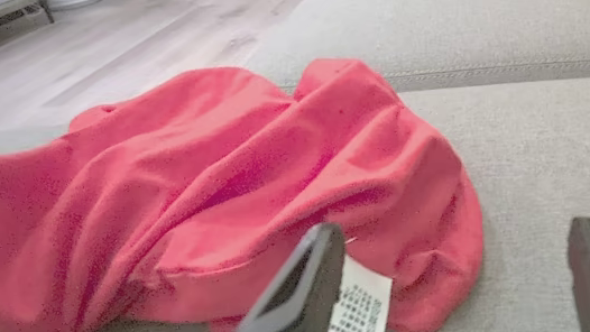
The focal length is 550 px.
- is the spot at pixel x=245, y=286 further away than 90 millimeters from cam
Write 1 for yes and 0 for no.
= 1
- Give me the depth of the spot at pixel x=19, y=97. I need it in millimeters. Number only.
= 2115
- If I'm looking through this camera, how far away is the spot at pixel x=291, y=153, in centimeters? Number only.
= 22.7
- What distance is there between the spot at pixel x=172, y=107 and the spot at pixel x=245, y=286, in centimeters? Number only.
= 12.5
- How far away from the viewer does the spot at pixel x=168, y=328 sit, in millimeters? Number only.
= 246
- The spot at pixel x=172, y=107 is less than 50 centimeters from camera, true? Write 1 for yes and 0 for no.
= 1
